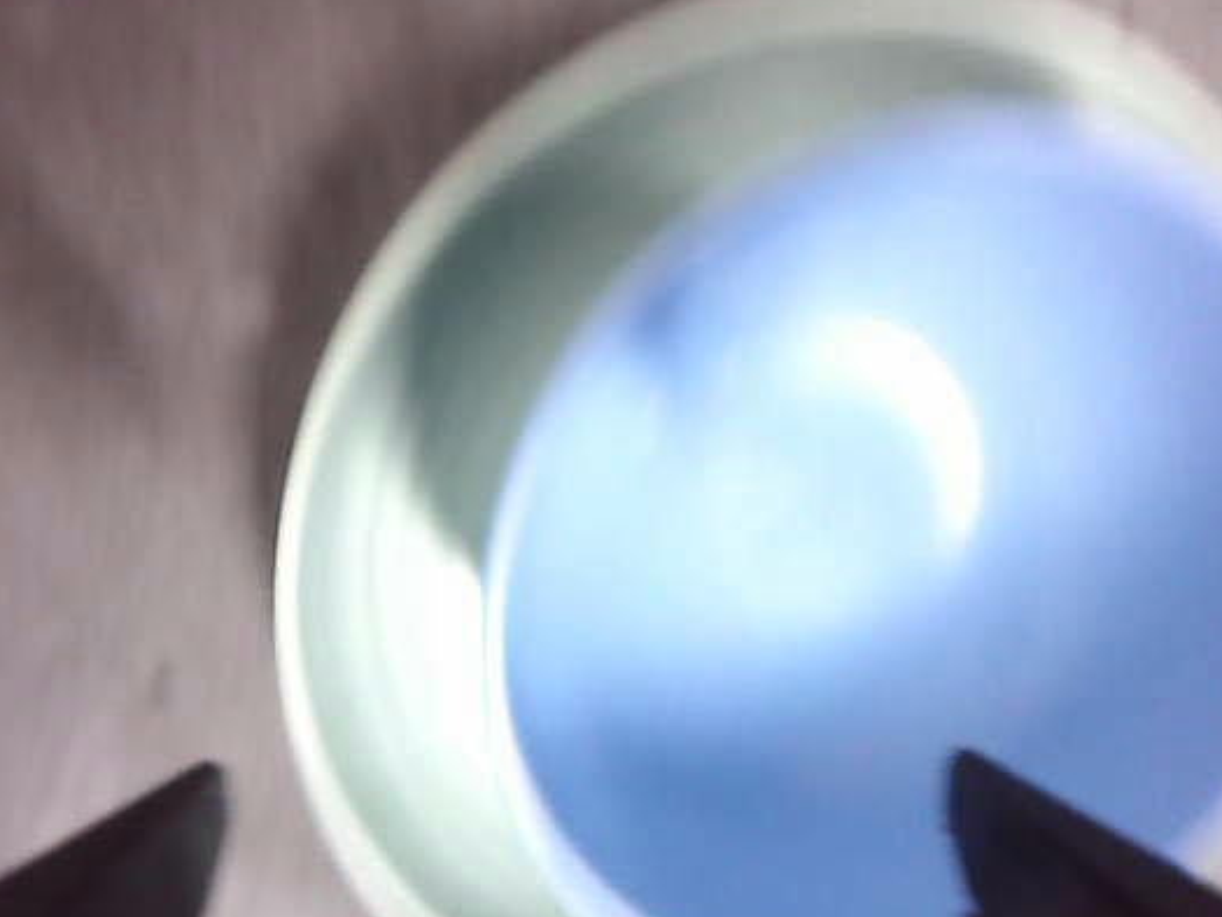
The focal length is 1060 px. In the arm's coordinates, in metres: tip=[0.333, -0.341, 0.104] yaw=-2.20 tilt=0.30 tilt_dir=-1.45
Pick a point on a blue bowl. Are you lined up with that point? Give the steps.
Blue bowl: pixel (924, 460)
Where the gripper would land: (528, 665)
Error right in the picture ≈ 0.083 m
Error up in the picture ≈ 0.028 m
Picture right, in the arm's axes = (cos(yaw), sin(yaw)) = (cos(-2.20), sin(-2.20)) = (-0.589, -0.808)
Picture up, in the arm's axes = (-sin(yaw), cos(yaw)) = (0.808, -0.589)
Move = error right × picture right + error up × picture up = 0.083 × (-0.589, -0.808) + 0.028 × (0.808, -0.589) = (-0.026, -0.084) m
New position = tip + move = (0.333, -0.341) + (-0.026, -0.084) = (0.307, -0.425) m
Distance to move = √((-0.026)² + (-0.084)²) = 0.088 m
Lined up (within 0.02 m)? 0.088 ≥ 0.02, so no
